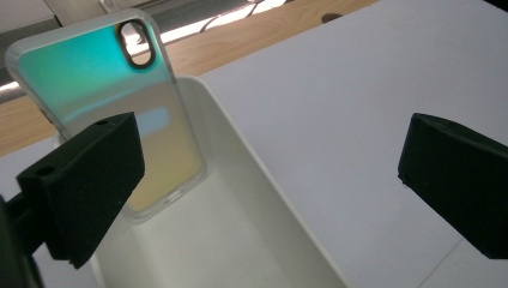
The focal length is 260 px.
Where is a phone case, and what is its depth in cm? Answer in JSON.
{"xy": [73, 66], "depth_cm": 13.6}
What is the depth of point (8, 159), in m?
0.244
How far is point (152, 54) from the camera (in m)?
0.162
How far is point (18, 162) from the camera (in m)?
0.242
